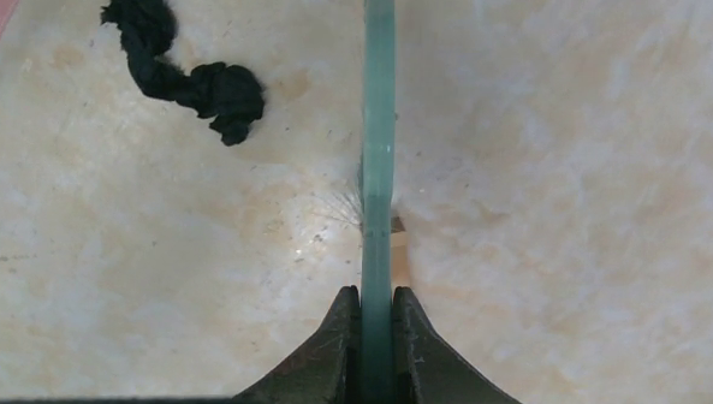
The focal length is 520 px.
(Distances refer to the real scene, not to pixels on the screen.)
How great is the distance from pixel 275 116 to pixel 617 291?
0.254 metres

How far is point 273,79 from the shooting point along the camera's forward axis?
284 mm

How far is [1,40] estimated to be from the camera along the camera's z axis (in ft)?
0.881

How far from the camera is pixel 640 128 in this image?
1.014ft

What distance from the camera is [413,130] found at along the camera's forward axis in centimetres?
29.8

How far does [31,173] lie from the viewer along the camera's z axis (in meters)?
0.288

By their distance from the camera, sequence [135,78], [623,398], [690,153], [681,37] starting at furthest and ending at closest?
[623,398] > [690,153] > [681,37] > [135,78]

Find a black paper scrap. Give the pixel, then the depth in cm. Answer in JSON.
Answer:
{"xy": [167, 79], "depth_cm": 27.6}

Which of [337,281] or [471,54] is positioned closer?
[471,54]

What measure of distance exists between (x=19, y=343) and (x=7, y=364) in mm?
17

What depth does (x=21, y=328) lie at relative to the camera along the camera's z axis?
0.314 metres

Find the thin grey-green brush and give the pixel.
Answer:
[376,125]

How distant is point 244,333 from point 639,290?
267 mm

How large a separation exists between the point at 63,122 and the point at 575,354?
0.350 metres

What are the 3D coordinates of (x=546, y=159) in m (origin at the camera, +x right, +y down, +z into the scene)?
(0.116, -0.026, 0.310)

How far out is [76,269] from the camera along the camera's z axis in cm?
30.6

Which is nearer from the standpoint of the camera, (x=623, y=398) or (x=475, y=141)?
(x=475, y=141)

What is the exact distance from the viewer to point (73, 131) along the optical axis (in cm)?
28.4

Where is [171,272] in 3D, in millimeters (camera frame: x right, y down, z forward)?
(-108, 41, 311)
